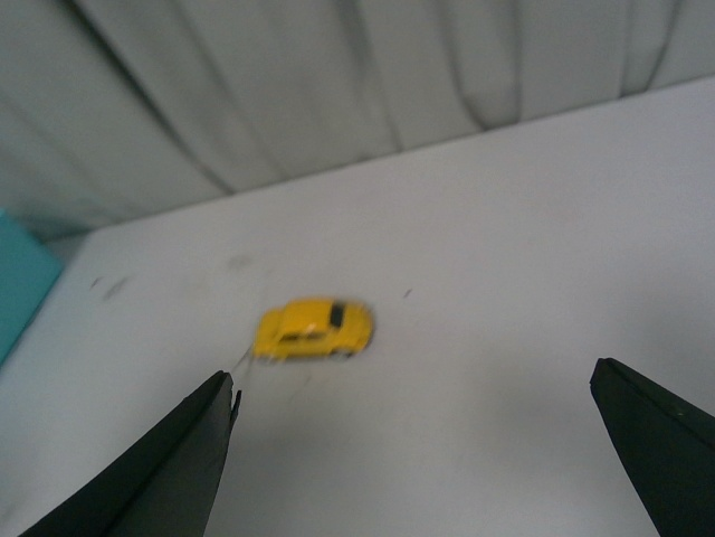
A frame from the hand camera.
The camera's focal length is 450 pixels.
How far is pixel (188, 356) from pixel (415, 412) (mm)? -> I'd say 231 mm.
From this vantage point, how far off is pixel (366, 135) (mm)? -> Around 499 mm.
Depth estimate for pixel (188, 356), please. In mm, please. -> 425 mm.
How far back is pixel (77, 441) relative to pixel (187, 477), as seen by the camera (mm)? -> Close to 327 mm.
Which lies at the greater depth: pixel (142, 290) or pixel (530, 278)? -> Pixel (142, 290) is the farther one.
How far away does pixel (415, 412) sit from the point where this was shot (mm)? -> Approximately 316 mm.
How far do you reckon pixel (77, 441) is from pixel (366, 135) (mm)? -> roughly 419 mm
